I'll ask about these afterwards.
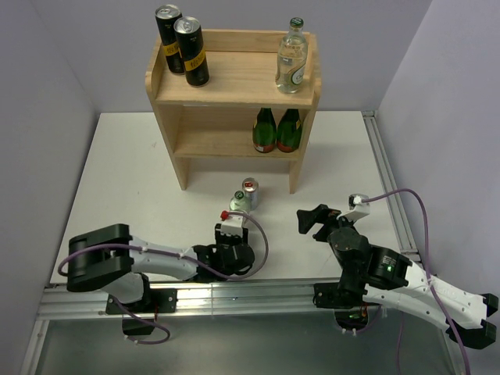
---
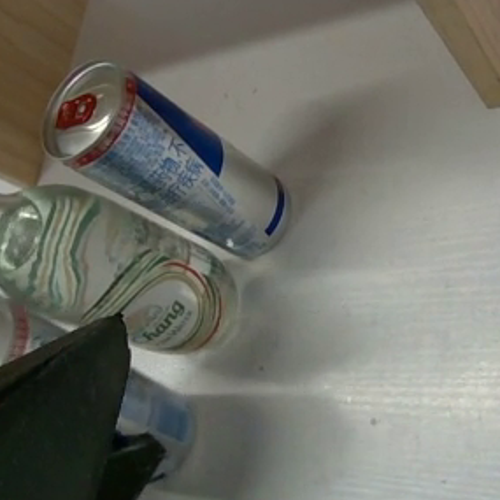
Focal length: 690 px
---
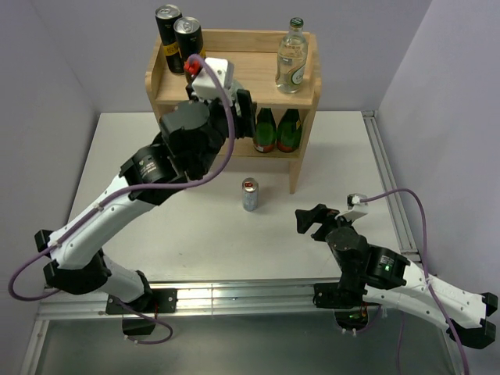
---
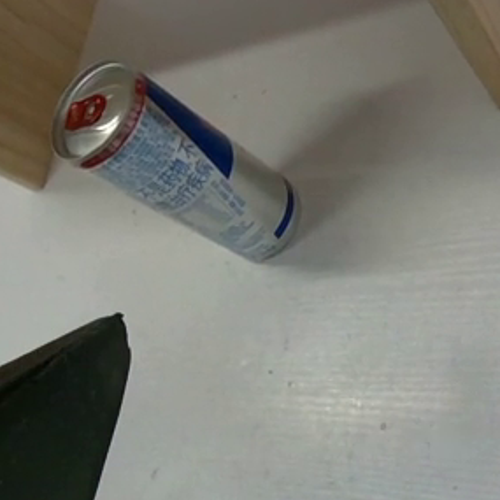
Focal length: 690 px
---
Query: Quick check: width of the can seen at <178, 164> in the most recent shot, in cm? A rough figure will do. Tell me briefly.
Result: Best guess: 5 cm.
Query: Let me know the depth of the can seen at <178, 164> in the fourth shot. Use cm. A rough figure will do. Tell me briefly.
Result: It's roughly 32 cm from the lens.
